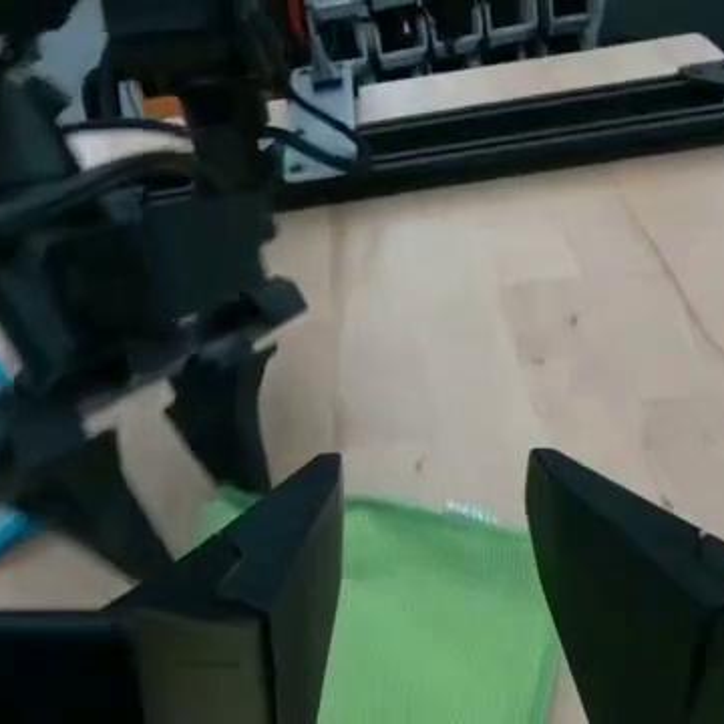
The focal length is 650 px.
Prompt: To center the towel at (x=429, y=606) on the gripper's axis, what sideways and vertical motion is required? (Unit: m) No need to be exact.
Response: 0.01 m right, 0.11 m down

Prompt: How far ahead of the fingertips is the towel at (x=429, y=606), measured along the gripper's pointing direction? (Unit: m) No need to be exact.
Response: 0.10 m

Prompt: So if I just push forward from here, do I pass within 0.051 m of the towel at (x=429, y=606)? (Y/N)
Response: N

